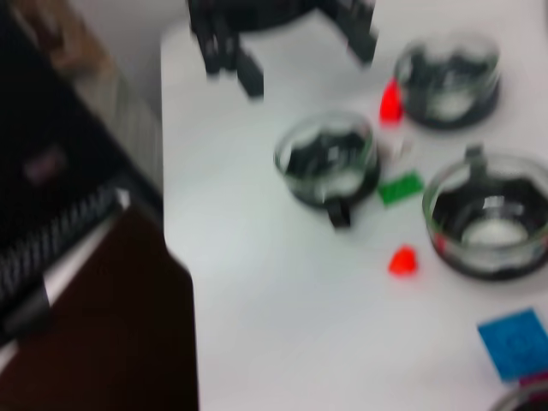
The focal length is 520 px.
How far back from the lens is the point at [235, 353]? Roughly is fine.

14 in

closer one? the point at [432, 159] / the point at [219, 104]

the point at [432, 159]

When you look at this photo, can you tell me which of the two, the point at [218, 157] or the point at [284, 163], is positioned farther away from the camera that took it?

the point at [218, 157]

